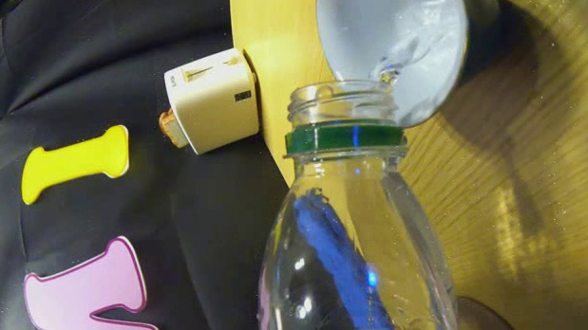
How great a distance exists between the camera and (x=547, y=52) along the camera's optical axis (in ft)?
0.22

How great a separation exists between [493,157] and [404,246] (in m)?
0.07

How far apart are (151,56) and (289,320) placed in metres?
0.65

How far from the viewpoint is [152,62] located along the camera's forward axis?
0.56 metres

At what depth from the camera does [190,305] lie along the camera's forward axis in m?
0.40

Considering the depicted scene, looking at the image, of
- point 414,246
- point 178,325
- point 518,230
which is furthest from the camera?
point 178,325

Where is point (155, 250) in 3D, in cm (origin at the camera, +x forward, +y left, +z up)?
(45.3, 24.2, -14.8)

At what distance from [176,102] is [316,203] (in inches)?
18.15

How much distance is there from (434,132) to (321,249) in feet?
0.35

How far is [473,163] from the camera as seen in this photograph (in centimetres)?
12.3

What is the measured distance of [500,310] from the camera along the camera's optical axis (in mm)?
127

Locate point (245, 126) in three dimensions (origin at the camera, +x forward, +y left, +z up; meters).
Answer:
(0.596, 0.098, 0.089)

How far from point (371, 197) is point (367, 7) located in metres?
0.08

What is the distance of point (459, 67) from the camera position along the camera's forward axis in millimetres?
62

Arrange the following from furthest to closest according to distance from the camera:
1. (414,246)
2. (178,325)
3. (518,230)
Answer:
1. (178,325)
2. (518,230)
3. (414,246)

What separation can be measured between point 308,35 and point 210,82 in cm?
26.7

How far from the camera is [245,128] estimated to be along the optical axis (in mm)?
603

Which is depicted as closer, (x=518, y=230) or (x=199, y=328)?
(x=518, y=230)

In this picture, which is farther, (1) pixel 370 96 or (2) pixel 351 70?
(2) pixel 351 70

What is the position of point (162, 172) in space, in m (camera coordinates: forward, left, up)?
(0.551, 0.257, -0.004)

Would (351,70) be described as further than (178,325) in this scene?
No

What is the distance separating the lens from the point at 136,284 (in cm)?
41.2

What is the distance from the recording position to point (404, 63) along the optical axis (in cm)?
8.9
